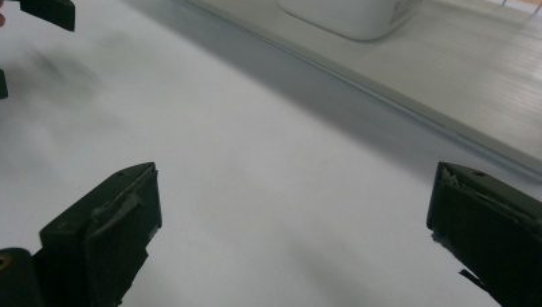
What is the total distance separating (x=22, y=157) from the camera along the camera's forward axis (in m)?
0.218

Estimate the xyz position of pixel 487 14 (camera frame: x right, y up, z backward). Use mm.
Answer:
(188, 121, -254)

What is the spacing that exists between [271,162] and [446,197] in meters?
0.126

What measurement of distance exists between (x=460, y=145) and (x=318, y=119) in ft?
0.316

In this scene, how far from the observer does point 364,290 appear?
0.150 metres

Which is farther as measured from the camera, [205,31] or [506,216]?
[205,31]

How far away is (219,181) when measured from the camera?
0.638ft

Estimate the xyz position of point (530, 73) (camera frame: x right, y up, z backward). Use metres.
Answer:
(0.185, 0.057, -0.209)

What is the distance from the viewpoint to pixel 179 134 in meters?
0.221

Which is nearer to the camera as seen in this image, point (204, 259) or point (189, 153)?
point (204, 259)

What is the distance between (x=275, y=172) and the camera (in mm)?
195

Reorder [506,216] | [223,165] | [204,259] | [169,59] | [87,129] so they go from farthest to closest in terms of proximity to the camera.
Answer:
[169,59] > [87,129] > [223,165] > [204,259] > [506,216]

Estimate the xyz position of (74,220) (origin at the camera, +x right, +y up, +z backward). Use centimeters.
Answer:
(-4.1, -1.4, -6.0)

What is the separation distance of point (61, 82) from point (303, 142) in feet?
0.768

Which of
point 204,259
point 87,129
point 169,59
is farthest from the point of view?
point 169,59

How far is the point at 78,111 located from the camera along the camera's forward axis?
9.59 inches

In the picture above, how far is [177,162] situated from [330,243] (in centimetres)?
11.7

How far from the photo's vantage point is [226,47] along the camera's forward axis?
281 mm

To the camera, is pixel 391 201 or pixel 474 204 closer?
pixel 474 204

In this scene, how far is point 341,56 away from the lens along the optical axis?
0.762ft

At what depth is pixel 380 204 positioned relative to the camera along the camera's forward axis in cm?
17.6

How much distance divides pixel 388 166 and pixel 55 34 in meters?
0.364

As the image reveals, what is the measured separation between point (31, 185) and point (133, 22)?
206 millimetres
